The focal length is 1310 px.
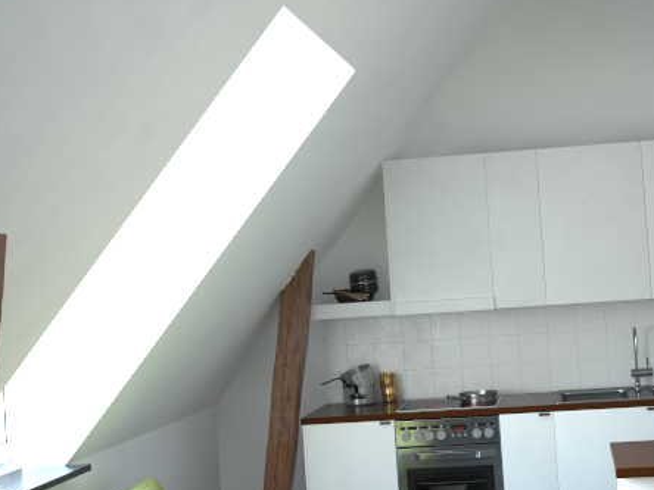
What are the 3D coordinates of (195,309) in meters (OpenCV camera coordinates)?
(-0.60, 0.29, 6.03)

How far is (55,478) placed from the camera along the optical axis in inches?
215

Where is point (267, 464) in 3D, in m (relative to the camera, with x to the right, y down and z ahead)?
(-0.34, 1.26, 7.59)

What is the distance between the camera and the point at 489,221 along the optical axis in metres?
7.53

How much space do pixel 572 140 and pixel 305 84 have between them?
2.73 meters

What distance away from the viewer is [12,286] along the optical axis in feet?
12.6

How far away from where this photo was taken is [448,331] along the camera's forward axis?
8.02 meters

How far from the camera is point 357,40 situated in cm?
533

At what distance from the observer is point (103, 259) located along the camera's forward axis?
584 cm

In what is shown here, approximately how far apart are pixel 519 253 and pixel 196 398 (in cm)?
202

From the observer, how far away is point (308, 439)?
7.41 m

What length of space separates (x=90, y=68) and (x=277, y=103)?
246 cm

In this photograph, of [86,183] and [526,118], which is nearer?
[86,183]

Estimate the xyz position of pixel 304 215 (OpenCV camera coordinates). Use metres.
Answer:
(-0.11, -0.15, 6.75)

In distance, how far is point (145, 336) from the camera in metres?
5.80

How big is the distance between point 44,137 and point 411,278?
447 cm

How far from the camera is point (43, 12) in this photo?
113 inches

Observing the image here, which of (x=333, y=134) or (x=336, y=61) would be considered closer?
(x=336, y=61)

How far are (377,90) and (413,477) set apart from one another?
229 centimetres

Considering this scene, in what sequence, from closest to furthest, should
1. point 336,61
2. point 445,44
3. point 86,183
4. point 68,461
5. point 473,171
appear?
1. point 86,183
2. point 336,61
3. point 68,461
4. point 445,44
5. point 473,171

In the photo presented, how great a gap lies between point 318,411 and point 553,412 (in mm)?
1423

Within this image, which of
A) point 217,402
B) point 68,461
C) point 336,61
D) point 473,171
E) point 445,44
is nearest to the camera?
point 336,61

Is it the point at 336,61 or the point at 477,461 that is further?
the point at 477,461
